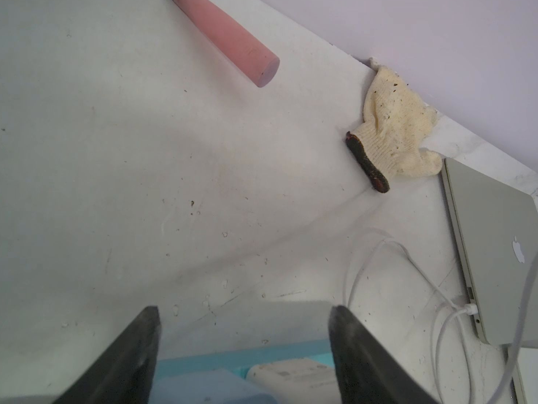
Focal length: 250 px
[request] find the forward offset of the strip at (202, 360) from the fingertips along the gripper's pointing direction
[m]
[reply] About 0.023 m
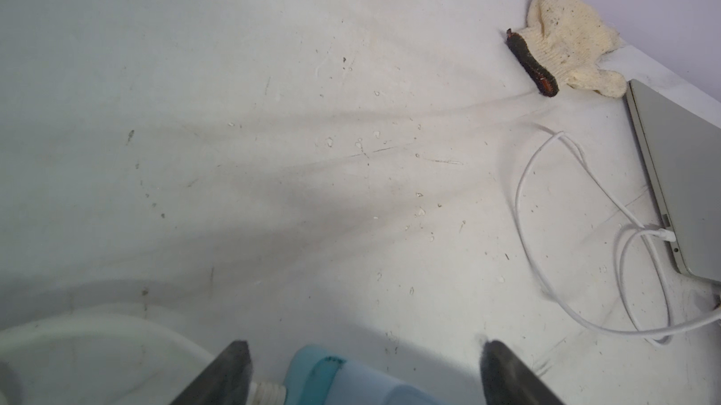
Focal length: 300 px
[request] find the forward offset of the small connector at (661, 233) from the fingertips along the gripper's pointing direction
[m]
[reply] About 0.172 m
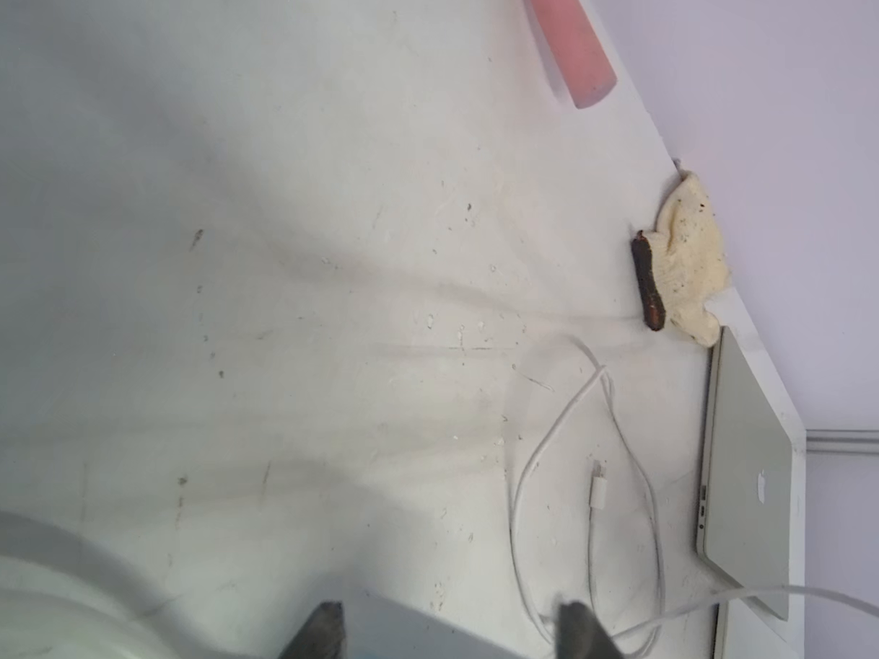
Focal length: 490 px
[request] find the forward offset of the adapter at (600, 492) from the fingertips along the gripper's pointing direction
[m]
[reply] About 0.171 m
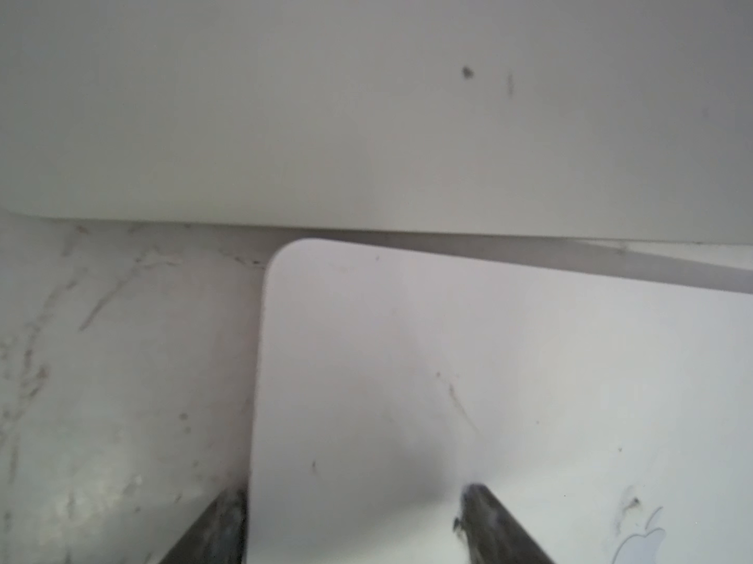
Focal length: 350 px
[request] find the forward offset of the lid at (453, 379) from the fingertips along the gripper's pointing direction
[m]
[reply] About 0.017 m
